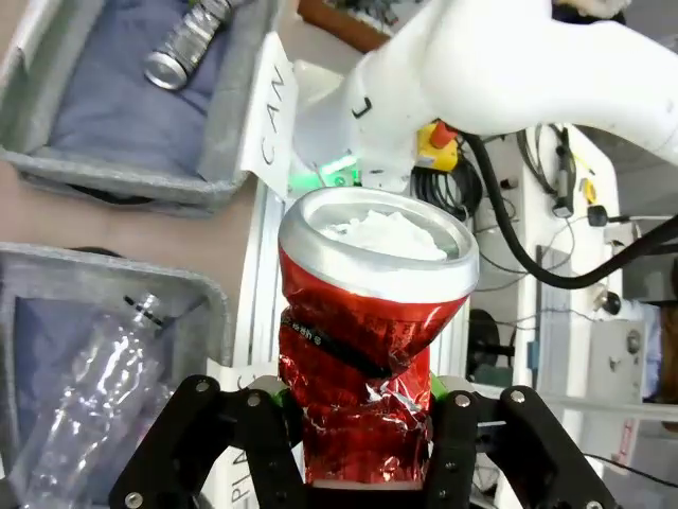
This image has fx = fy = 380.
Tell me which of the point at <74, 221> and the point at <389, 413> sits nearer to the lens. the point at <389, 413>
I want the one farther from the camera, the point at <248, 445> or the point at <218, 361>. the point at <218, 361>
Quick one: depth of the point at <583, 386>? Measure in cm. approximately 76 centimeters
